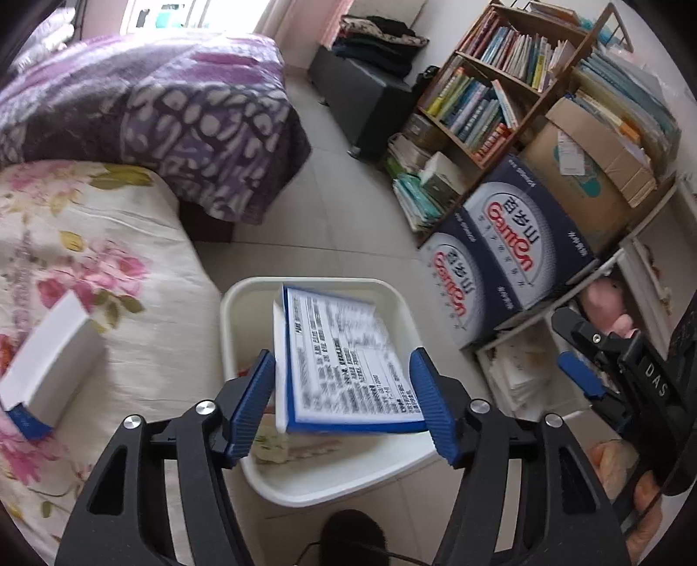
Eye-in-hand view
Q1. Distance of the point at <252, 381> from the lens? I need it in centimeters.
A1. 8.8 cm

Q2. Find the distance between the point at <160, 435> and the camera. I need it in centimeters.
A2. 6.0 cm

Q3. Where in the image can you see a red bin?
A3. Not in frame

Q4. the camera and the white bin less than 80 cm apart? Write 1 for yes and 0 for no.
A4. 1

